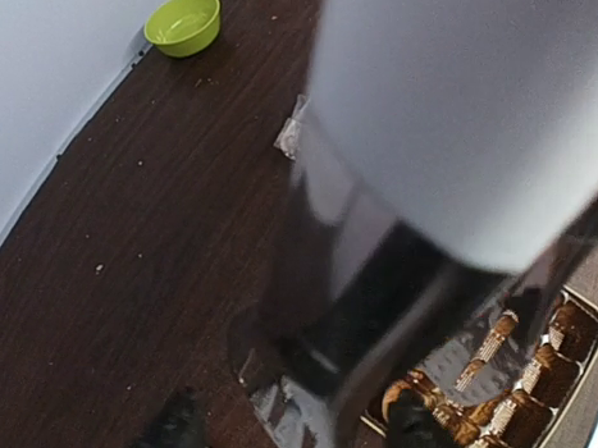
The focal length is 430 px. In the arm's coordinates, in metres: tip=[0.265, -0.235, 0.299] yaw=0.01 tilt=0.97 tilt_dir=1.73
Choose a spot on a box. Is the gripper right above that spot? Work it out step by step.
Box: at (535, 398)
Where the gripper would land: (363, 412)
Gap right in the picture ≈ 0.150 m
Gap up in the picture ≈ -0.006 m (measured parallel to the ground, though from here the point appears above the landing spot)
Picture right, in the arm's axes = (cos(yaw), sin(yaw)) = (cos(0.01), sin(0.01)) = (1.000, 0.010)
Picture up, in the arm's axes = (-sin(yaw), cos(yaw)) = (-0.010, 1.000)
Move = gap right × picture right + gap up × picture up = 0.150 × (1.000, 0.010) + (-0.006) × (-0.010, 1.000) = (0.150, -0.005) m
Target = tip + move = (0.265, -0.235) + (0.150, -0.005) = (0.415, -0.240) m
Distance to move = √(0.150² + (-0.005)²) = 0.150 m
Lined up (within 0.02 m)? 0.150 ≥ 0.02, so no
